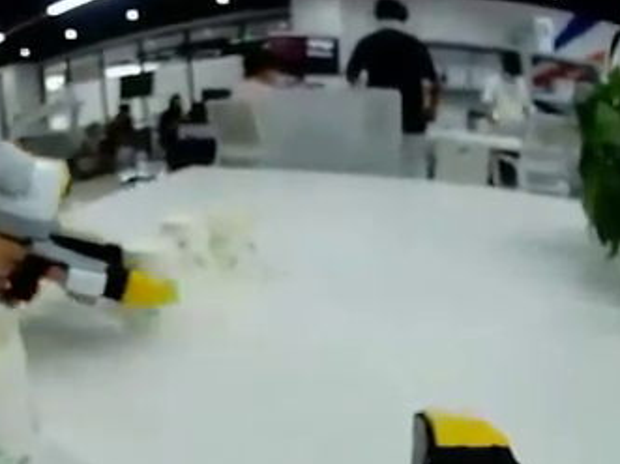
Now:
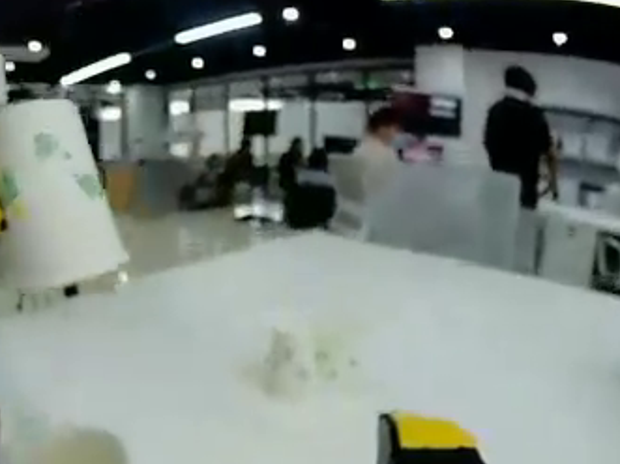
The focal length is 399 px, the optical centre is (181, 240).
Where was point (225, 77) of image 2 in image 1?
[99, 45]
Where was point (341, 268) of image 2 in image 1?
[230, 190]
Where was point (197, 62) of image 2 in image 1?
[70, 33]
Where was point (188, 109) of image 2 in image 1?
[64, 82]
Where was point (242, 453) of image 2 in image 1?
[153, 348]
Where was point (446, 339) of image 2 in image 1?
[347, 230]
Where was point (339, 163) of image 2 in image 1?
[219, 108]
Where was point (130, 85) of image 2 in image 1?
[5, 65]
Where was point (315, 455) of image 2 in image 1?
[232, 337]
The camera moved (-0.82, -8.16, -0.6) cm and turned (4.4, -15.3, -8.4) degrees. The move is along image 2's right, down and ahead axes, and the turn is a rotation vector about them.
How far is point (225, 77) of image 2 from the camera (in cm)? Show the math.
Match in image 1: (99, 45)
Lens distortion: too large to triangulate
Depth by eye: about 529.6 cm
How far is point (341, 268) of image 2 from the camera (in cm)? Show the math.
Match in image 1: (230, 190)
Lens distortion: too large to triangulate
Depth by eye: about 89.2 cm
